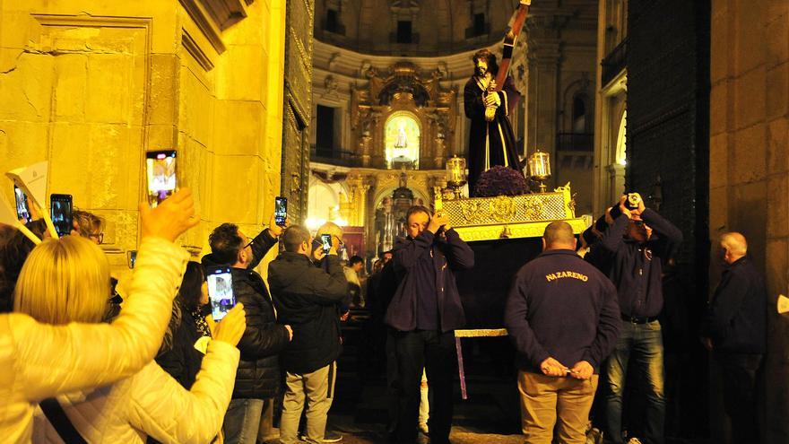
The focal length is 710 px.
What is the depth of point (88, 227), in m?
3.832
